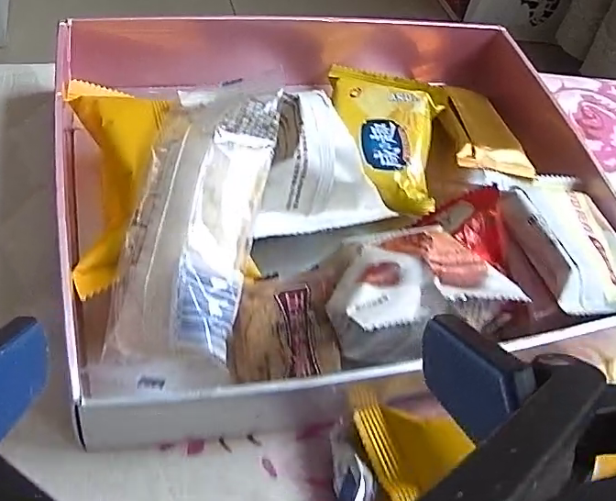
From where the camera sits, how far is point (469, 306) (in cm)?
24.3

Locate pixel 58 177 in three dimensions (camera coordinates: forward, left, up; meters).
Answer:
(0.244, 0.094, 0.026)

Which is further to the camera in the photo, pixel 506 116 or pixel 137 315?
pixel 506 116

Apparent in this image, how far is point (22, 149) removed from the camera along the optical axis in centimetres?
30.2

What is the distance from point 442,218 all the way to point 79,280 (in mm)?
153

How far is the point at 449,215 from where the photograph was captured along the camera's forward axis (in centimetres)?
29.0

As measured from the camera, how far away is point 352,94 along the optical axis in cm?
34.3

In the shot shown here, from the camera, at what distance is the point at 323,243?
28.5 cm

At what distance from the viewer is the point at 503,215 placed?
11.70 inches

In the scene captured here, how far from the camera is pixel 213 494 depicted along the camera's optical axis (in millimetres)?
235

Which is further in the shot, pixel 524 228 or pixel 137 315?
pixel 524 228

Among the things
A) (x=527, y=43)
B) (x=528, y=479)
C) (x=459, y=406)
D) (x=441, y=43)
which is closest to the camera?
(x=528, y=479)

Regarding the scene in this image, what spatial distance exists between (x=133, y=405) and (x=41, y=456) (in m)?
0.05

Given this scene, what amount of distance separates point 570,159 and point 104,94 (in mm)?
234

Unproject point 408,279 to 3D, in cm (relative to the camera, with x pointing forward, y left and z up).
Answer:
(23.1, -3.4, -1.0)

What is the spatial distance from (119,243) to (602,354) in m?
0.22

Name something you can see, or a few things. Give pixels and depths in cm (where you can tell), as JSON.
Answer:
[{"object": "blue label", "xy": [386, 148], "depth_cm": 32.2}, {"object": "yellow packet", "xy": [411, 446], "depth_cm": 23.1}, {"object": "clear long packet", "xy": [185, 222]}, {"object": "pink box", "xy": [287, 43], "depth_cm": 34.7}]

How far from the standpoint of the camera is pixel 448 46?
0.38 m
